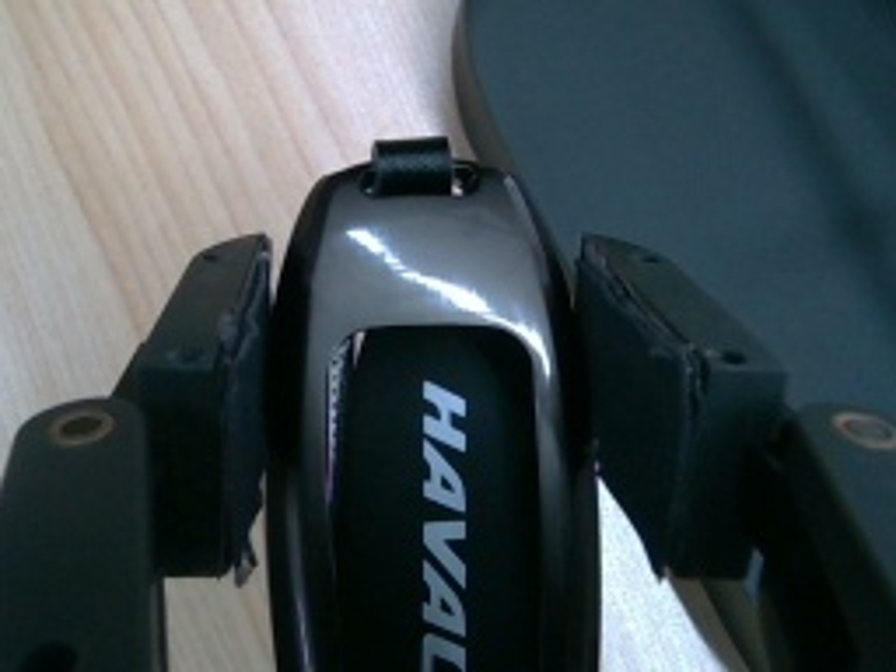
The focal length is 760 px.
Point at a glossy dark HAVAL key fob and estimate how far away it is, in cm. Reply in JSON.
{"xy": [425, 418], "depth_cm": 8.5}
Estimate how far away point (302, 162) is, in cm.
22.4
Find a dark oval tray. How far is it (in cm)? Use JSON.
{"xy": [778, 54], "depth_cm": 23.1}
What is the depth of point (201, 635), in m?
0.199
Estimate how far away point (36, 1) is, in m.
0.233
